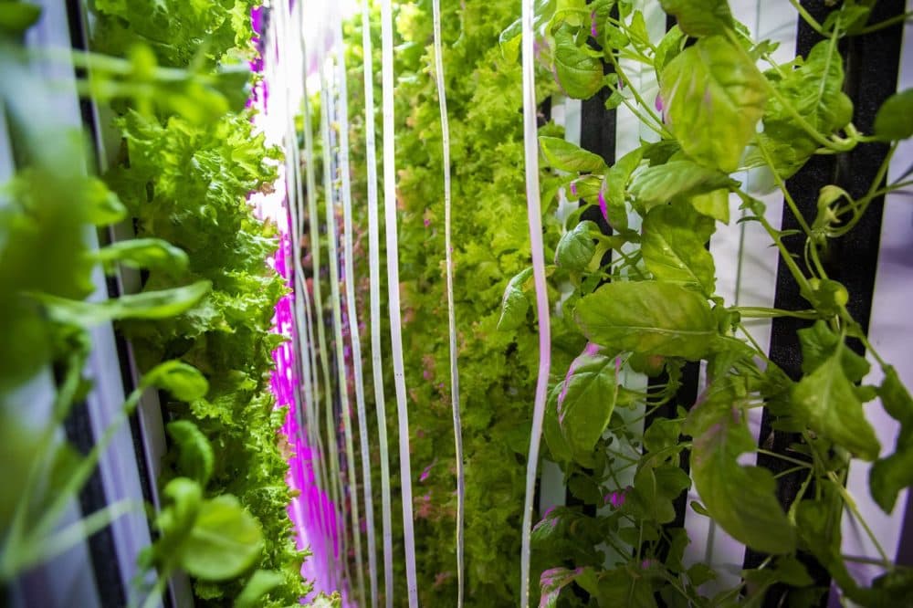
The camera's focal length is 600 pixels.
Tell me the distance between the camera and the white hanging cord at (340,362).
1) 1023 millimetres 2) 2001 millimetres
-> 2) 2001 millimetres
Is the camera closer to the white plastic channel at (354,331) than to the white plastic tube at (322,339)?
1) Yes 2) No
-> 1) Yes
What's the depth to point (728,516)?
1) 936 millimetres 2) 502 millimetres
-> 1) 936 millimetres
Can you tell how far point (697,316) is from the camera?
1) 1054 millimetres 2) 547 millimetres 3) 2029 millimetres
-> 1) 1054 millimetres
